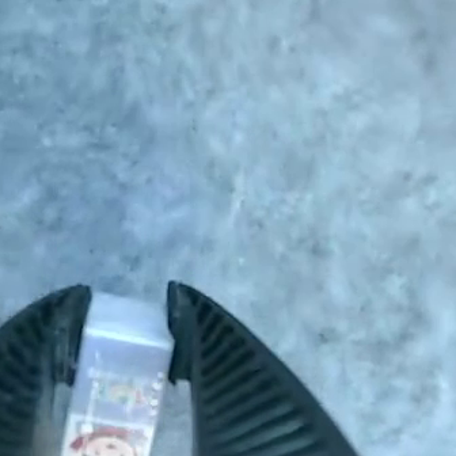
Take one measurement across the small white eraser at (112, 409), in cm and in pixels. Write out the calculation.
True size ≈ 1.7 cm
Edges: (70, 401), (157, 418)
Size in pixels = √((157 - 70)² + (418 - 401)²) = 89 px
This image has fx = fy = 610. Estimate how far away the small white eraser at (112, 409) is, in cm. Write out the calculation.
Distance = focal length × true size / size in pixels = 610 × 1.7 / 89 = 11.7 cm
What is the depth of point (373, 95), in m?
0.142
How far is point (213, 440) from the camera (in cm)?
8.7
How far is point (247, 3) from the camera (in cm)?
14.0
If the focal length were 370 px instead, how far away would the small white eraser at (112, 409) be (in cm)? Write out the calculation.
Distance = focal length × true size / size in pixels = 370 × 1.7 / 89 = 7.1 cm
